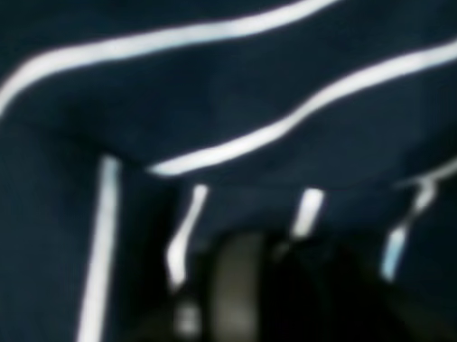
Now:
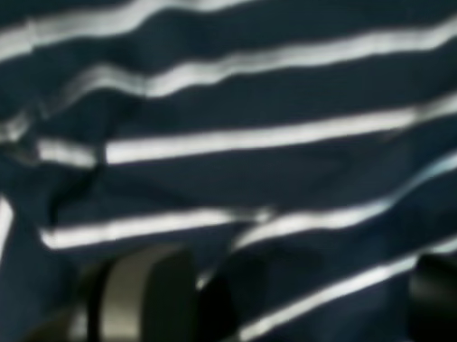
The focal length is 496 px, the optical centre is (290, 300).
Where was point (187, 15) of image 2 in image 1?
out of view
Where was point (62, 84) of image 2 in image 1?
out of view
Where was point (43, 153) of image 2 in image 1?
out of view
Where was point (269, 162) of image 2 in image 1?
out of view
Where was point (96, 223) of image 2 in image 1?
out of view
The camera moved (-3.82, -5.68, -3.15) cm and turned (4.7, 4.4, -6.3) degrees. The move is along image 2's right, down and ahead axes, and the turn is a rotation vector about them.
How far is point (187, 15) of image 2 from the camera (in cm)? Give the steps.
Match in image 1: out of view, so can't triangulate
Estimated depth ≈ 16.3 cm
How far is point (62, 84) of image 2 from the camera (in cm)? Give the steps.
Match in image 1: out of view, so can't triangulate
Estimated depth ≈ 15.8 cm
